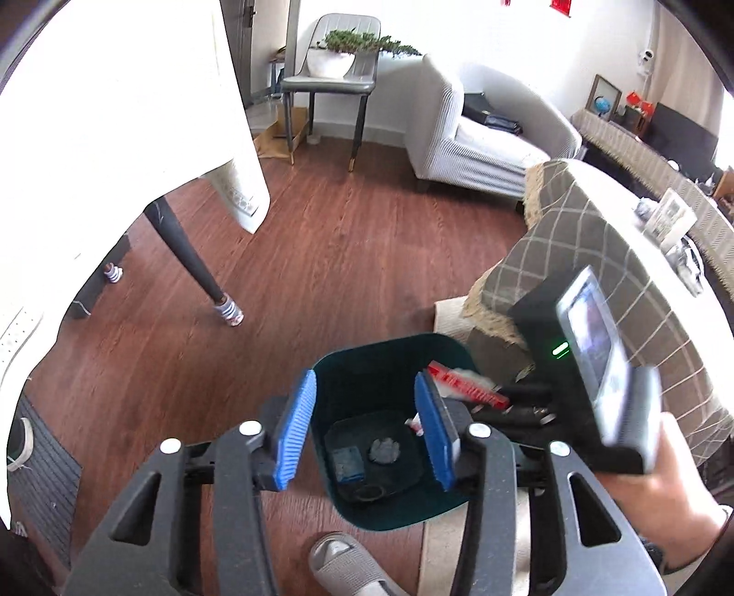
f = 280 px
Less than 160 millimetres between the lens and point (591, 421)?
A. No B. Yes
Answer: B.
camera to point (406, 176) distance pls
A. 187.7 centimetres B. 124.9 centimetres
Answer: B.
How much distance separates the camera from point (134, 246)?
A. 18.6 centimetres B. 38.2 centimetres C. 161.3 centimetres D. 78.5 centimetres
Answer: D.
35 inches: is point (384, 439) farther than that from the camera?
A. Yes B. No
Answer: B.
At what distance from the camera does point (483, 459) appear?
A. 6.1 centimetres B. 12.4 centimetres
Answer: A.
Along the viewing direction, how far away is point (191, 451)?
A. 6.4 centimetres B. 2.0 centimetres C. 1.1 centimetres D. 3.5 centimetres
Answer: A.
